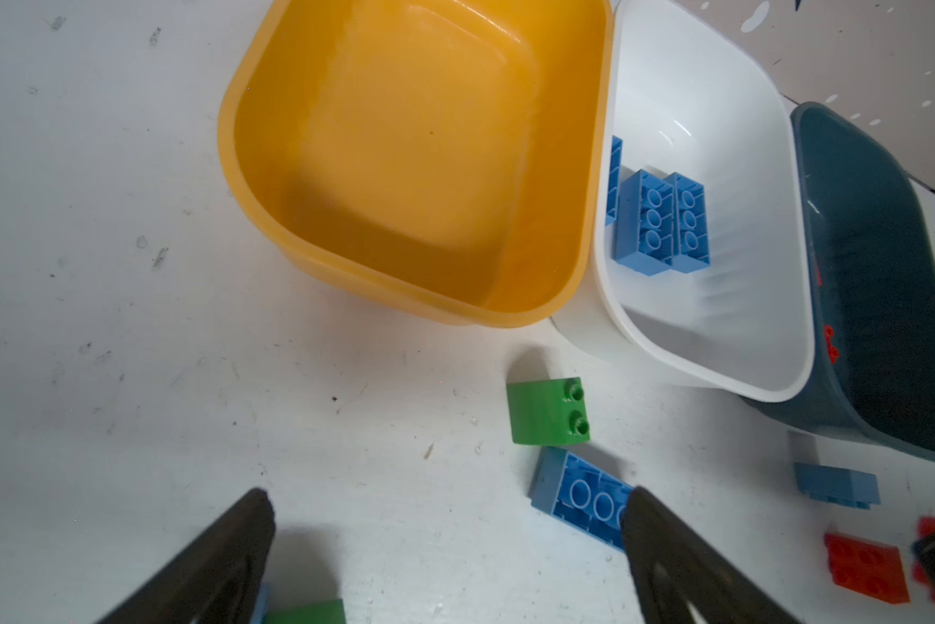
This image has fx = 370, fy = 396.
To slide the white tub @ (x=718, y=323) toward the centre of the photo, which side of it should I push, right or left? Right.
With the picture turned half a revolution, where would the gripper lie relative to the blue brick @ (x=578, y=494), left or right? Right.
